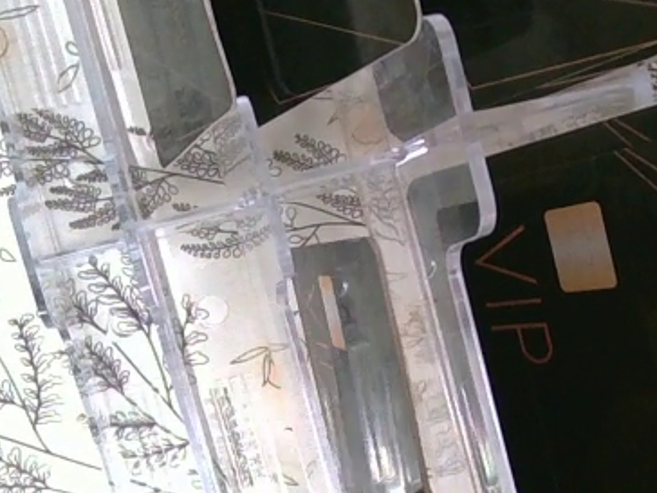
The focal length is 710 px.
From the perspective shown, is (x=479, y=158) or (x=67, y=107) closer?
(x=479, y=158)

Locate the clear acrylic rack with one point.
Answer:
[204,284]

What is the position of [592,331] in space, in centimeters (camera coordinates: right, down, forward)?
(3.3, 1.1, 8.5)

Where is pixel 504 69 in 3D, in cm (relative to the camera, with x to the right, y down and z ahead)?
(2.1, -2.1, 8.3)

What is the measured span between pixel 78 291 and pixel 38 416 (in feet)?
0.10

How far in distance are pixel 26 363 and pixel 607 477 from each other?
13.7cm

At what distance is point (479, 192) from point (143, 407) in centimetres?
11.4

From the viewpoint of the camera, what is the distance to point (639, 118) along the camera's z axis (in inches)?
2.99

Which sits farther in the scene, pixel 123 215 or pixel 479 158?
pixel 123 215

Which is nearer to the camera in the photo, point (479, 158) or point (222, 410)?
point (479, 158)

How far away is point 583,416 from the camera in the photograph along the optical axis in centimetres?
8.8

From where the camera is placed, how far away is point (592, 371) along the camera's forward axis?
8.6cm

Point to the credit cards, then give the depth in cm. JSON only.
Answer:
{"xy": [656, 374], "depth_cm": 7.9}

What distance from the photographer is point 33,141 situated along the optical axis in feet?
0.57

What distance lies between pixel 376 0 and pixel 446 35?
11 millimetres

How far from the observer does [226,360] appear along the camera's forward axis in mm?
175

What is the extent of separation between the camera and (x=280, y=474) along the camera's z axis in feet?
0.58

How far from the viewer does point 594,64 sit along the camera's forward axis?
0.245 feet

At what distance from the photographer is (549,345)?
90mm
